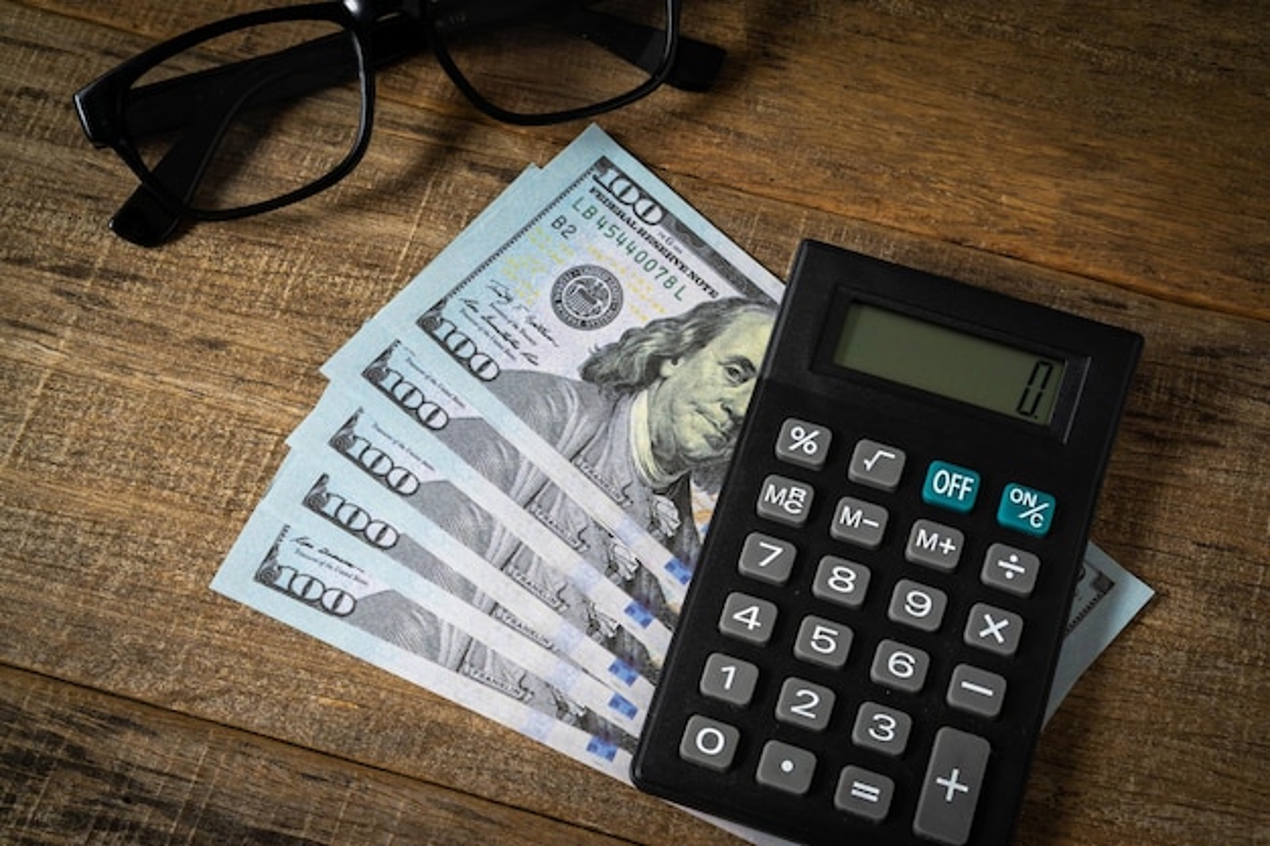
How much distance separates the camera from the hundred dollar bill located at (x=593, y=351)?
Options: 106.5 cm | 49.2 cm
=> 49.2 cm
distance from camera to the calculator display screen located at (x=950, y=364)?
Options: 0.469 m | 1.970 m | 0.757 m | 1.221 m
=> 0.469 m
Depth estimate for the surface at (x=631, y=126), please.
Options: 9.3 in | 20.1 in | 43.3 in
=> 20.1 in
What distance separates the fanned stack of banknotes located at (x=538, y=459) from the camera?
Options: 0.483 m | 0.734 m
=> 0.483 m
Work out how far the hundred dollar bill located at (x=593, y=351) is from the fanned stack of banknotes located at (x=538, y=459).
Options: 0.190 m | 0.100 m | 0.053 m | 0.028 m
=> 0.028 m
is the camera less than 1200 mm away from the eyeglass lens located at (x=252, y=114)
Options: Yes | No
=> Yes
